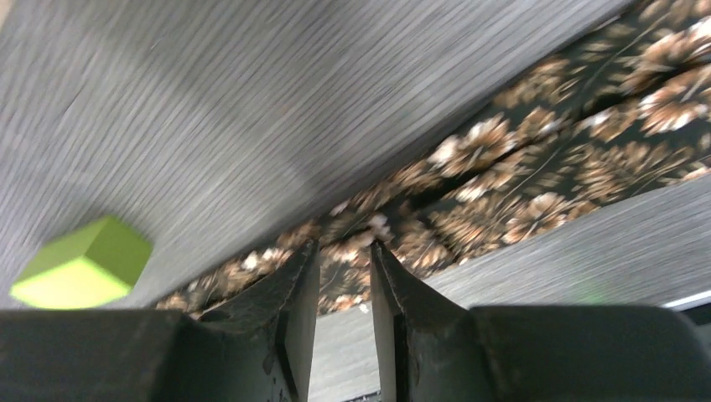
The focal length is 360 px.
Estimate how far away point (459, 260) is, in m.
0.154
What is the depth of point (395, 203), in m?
0.137
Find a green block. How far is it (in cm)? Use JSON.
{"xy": [80, 264], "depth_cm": 13.9}
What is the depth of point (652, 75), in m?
0.104
